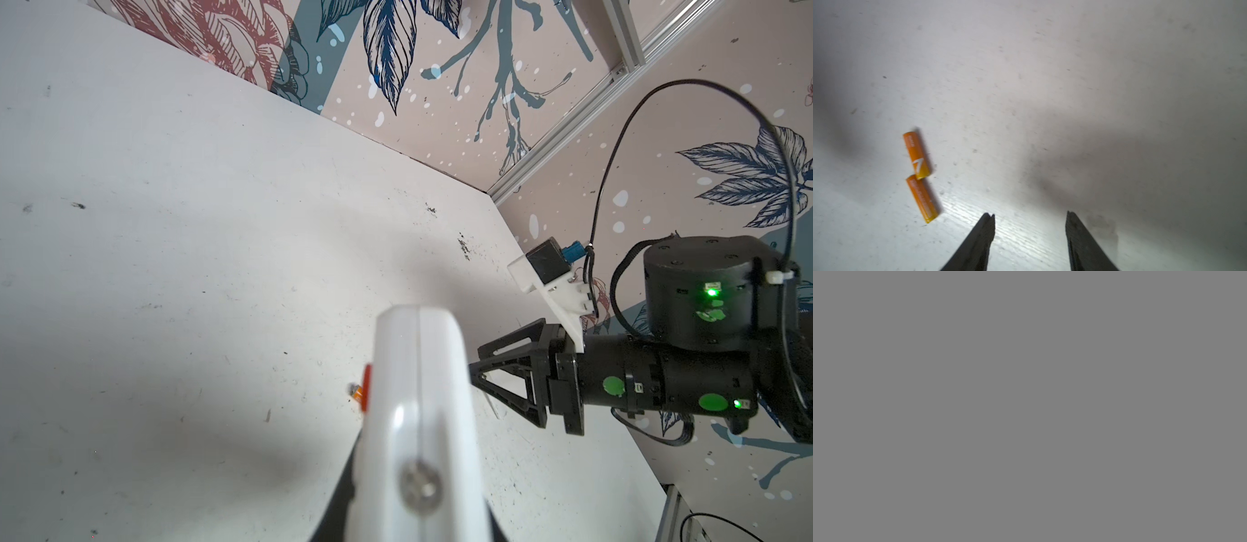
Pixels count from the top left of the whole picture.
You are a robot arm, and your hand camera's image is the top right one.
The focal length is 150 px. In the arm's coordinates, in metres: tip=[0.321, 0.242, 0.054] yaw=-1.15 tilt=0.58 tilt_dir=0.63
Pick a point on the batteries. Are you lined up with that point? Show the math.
Batteries: pixel (917, 154)
Spot straight below the gripper: (1033, 198)
Gap right in the image ≈ -0.107 m
Gap up in the image ≈ 0.036 m
Image right, in the arm's axes = (cos(yaw), sin(yaw)) = (cos(-1.15), sin(-1.15)) = (0.408, -0.913)
Image up, in the arm's axes = (-sin(yaw), cos(yaw)) = (0.913, 0.408)
Move = gap right × image right + gap up × image up = -0.107 × (0.408, -0.913) + 0.036 × (0.913, 0.408) = (-0.011, 0.112) m
Goal = tip + move = (0.321, 0.242) + (-0.011, 0.112) = (0.310, 0.354) m
Length of the move = √((-0.011)² + 0.112²) = 0.113 m
Lined up (within 0.02 m)? 0.113 ≥ 0.02, so no
